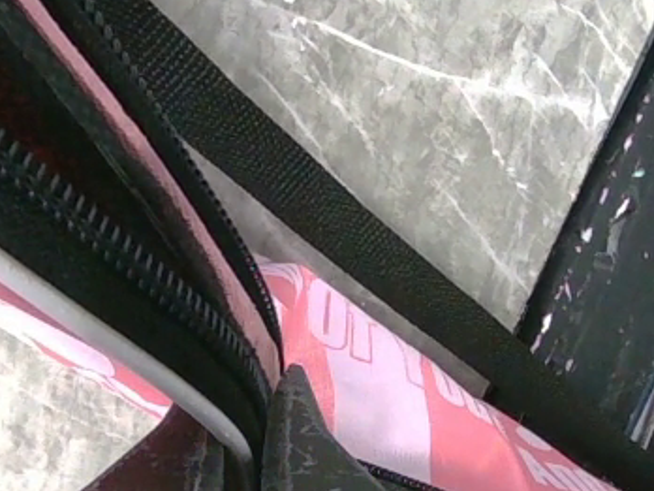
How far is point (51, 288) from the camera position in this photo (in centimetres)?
9.1

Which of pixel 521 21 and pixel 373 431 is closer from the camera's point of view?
pixel 373 431

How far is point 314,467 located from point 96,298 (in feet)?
0.11

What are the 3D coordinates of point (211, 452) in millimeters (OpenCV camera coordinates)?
(-14, 25, 98)

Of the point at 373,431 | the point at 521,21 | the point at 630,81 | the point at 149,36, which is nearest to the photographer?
the point at 373,431

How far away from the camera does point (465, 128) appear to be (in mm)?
297

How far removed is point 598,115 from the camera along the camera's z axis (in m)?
0.32

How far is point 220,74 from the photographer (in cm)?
26.0

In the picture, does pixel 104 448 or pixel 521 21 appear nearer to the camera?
pixel 104 448

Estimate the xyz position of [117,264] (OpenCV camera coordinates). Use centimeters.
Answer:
(-2.6, 0.2, 9.9)

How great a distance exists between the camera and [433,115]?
0.957ft

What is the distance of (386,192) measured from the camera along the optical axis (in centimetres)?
29.1

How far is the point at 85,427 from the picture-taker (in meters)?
0.27

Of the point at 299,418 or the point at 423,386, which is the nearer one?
the point at 299,418

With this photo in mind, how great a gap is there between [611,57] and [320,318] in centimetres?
18.5

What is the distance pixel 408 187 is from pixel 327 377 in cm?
12.8

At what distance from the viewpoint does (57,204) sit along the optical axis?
0.307 feet

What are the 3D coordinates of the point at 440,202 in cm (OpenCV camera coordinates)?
(4.1, -1.5, 29.8)

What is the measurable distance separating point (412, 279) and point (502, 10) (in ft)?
0.33

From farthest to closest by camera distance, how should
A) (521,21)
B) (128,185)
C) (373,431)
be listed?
1. (521,21)
2. (373,431)
3. (128,185)

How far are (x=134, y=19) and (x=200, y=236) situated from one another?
147 millimetres

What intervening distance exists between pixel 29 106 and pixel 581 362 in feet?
0.91

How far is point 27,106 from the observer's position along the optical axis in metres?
0.10
